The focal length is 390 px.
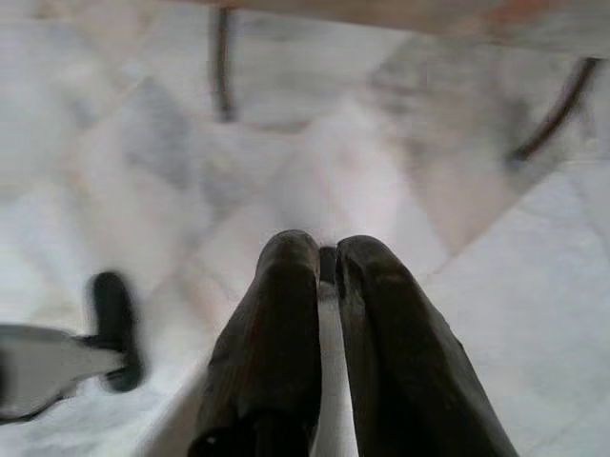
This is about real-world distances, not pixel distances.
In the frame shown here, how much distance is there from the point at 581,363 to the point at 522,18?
545 millimetres

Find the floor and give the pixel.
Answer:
[113, 171]

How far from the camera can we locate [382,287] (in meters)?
0.068

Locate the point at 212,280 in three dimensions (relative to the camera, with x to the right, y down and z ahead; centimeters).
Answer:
(-15.1, 9.6, 63.3)

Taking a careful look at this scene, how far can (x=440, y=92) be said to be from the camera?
0.605 m

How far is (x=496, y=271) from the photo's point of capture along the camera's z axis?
0.609 meters

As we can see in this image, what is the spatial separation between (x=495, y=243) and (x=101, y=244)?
0.646 metres

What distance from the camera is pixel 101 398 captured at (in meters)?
0.643

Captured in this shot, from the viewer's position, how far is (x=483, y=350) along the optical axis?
611 mm

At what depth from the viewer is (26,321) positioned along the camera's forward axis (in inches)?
25.63

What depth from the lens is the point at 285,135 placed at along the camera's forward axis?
0.620 meters

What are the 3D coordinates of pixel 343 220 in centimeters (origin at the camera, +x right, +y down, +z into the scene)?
(6.4, -0.3, 62.0)

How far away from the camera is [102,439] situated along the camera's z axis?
2.102ft

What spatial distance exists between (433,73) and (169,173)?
45.5 cm

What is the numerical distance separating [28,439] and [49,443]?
3.7 centimetres
